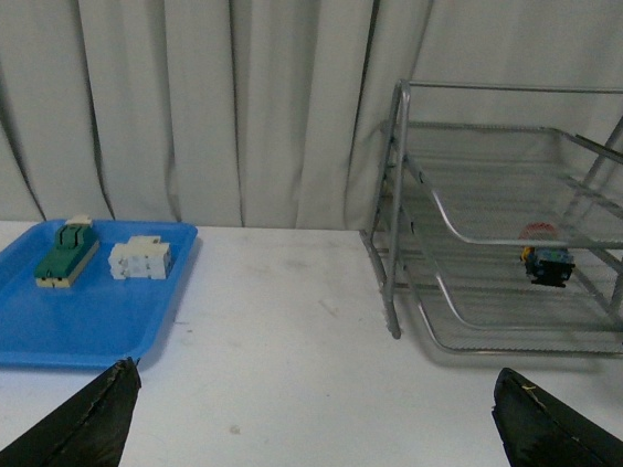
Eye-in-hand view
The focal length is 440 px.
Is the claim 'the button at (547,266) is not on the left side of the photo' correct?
Yes
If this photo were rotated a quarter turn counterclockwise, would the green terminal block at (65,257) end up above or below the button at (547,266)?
Below
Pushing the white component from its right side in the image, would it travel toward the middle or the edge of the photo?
The edge
